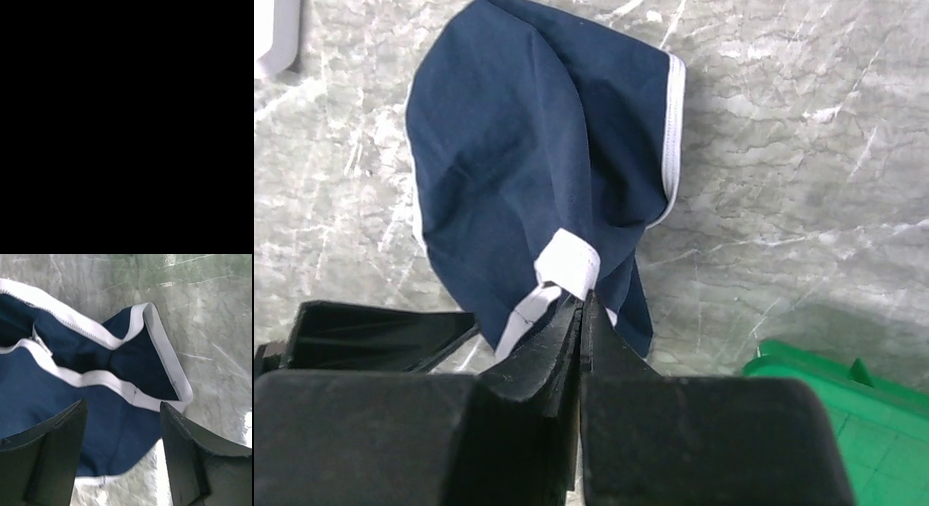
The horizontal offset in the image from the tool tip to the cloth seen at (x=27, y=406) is 10.8 cm left.
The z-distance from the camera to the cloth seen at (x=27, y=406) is 22.2 cm.
